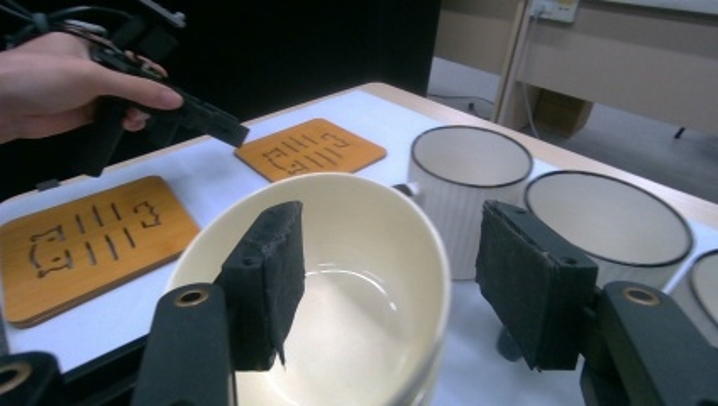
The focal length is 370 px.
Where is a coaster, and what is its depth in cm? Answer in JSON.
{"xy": [315, 148], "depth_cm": 45.9}
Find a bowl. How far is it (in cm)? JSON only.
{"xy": [364, 340], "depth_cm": 18.6}
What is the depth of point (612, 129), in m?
2.026
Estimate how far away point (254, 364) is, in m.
0.076
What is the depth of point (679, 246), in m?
0.196
